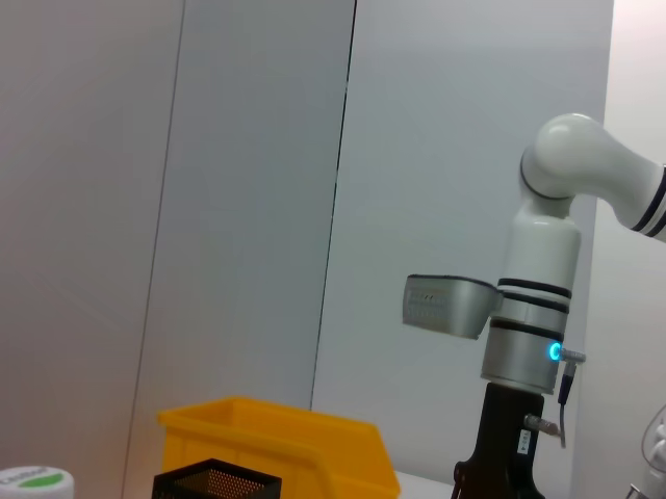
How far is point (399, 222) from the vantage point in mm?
1003

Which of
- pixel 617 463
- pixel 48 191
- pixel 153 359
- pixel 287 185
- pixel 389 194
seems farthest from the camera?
pixel 617 463

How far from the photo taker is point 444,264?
3.188 feet

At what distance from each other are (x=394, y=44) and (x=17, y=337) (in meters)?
0.736

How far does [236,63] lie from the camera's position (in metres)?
0.786

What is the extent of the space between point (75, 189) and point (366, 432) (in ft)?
1.246

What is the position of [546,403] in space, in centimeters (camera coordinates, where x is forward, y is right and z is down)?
(90.5, 31.3, 21.6)

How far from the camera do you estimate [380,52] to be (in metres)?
1.038

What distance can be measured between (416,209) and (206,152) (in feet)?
1.244

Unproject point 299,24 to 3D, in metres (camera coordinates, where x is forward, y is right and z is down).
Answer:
(0.908, -0.038, -0.325)

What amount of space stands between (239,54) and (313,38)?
0.193 metres

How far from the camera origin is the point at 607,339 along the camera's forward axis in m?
2.162

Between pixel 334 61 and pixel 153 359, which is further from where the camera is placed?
pixel 334 61

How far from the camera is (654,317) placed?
2.285 metres

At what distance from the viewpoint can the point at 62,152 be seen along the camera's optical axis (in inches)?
22.51

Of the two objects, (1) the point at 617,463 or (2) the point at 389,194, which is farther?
(1) the point at 617,463

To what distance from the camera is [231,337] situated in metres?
0.824
